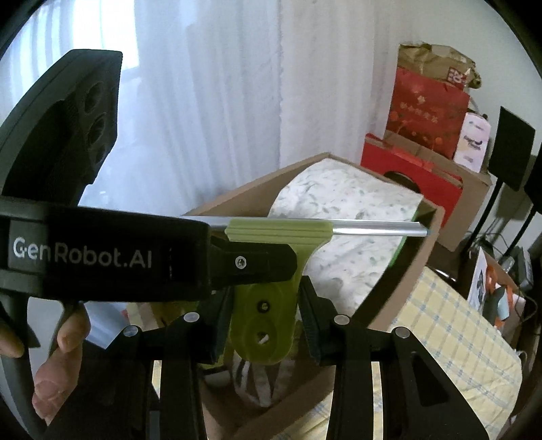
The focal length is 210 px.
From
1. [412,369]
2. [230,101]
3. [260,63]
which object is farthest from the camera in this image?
[230,101]

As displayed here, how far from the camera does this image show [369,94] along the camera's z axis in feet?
1.058

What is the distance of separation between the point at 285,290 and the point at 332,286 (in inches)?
3.20

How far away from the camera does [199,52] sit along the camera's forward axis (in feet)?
0.764

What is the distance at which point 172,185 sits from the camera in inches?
15.35

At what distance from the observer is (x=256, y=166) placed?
37.5 cm

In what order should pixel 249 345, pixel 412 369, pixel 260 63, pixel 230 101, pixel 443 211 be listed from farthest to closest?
1. pixel 230 101
2. pixel 260 63
3. pixel 443 211
4. pixel 249 345
5. pixel 412 369

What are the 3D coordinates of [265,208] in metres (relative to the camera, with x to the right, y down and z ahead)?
(-0.001, -0.024, 0.314)

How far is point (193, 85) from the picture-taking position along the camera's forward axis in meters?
0.273

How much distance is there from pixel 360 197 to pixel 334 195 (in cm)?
3.1

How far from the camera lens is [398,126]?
0.466 metres

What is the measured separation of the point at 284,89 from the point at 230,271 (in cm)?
27.6

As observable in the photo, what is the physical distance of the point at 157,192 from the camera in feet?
1.257

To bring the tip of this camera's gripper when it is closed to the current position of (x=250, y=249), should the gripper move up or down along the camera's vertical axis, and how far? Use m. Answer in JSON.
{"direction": "up", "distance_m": 0.026}

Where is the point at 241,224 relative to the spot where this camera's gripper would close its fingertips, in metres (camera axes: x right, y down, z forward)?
(-0.019, -0.036, 0.017)

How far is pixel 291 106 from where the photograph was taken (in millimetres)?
267

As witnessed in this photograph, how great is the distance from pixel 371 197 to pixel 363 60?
29.7cm

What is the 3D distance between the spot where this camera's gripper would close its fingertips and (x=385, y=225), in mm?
106

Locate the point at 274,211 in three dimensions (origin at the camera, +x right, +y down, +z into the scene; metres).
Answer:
(0.011, -0.017, 0.270)

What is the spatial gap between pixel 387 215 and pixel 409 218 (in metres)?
0.026

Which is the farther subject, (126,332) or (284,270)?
(284,270)

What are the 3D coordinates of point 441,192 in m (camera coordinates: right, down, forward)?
(0.430, -0.078, 0.373)

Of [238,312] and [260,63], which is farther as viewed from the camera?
[260,63]

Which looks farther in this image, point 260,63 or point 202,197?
point 202,197

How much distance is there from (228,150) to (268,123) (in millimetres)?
94

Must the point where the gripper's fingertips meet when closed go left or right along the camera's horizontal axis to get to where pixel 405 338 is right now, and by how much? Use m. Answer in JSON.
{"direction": "right", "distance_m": 0.052}

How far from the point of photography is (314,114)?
0.303 metres
